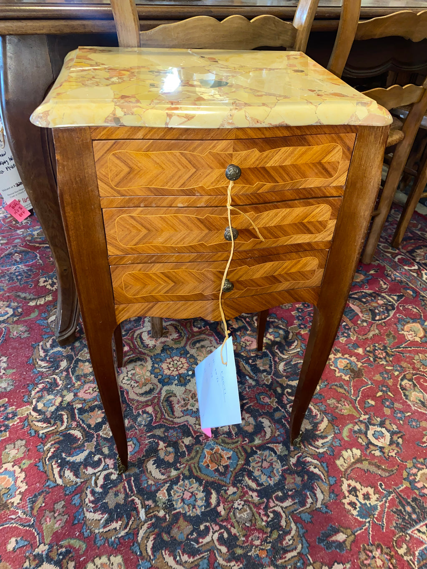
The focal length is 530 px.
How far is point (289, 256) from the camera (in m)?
0.757
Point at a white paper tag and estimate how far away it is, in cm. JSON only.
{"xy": [218, 389], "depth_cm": 83.7}
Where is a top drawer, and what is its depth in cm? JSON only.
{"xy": [214, 163], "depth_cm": 65.3}
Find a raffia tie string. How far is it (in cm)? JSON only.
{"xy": [229, 261], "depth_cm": 73.1}
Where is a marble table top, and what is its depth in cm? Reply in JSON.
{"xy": [202, 90], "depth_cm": 67.0}
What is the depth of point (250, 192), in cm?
68.3
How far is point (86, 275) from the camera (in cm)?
70.8
